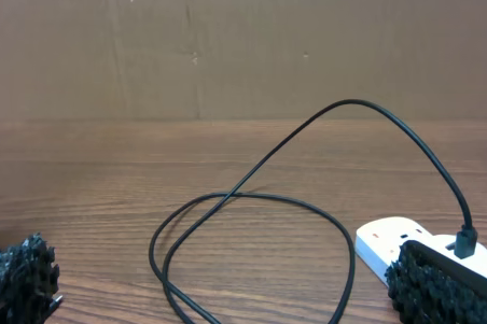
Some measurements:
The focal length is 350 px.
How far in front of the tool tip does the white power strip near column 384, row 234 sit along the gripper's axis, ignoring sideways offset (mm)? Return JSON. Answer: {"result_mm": 175}
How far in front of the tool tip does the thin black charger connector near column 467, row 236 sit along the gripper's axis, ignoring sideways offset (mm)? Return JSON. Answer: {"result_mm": 112}
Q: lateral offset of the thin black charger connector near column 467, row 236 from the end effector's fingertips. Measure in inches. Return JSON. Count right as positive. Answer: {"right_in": 6.3}
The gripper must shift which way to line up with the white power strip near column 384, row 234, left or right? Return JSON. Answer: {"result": "right"}
